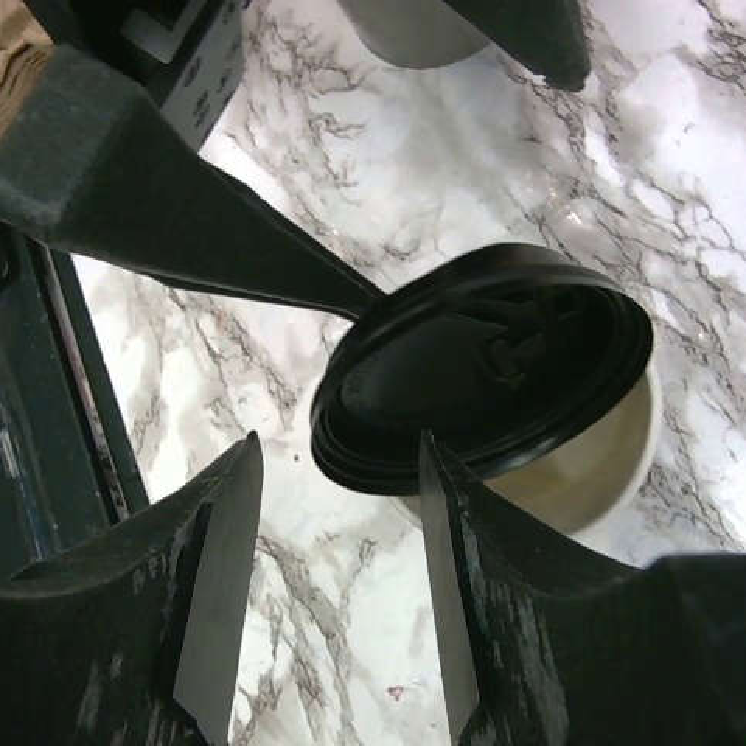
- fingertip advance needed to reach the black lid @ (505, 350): 0.027 m
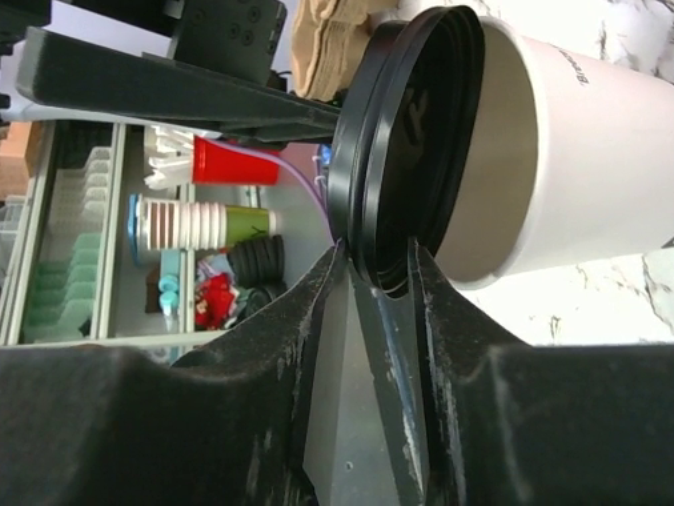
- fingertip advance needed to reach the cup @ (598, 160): 0.017 m
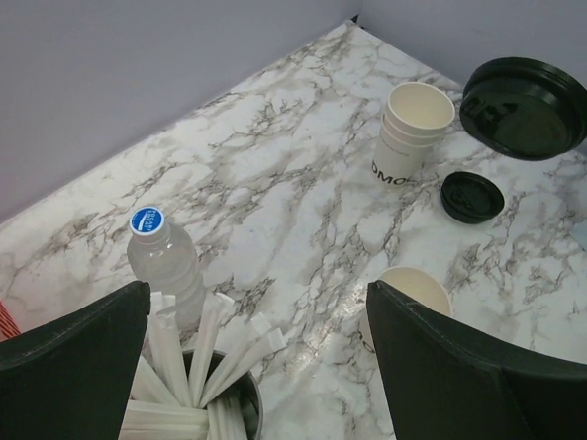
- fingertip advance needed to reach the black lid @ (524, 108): 0.156 m
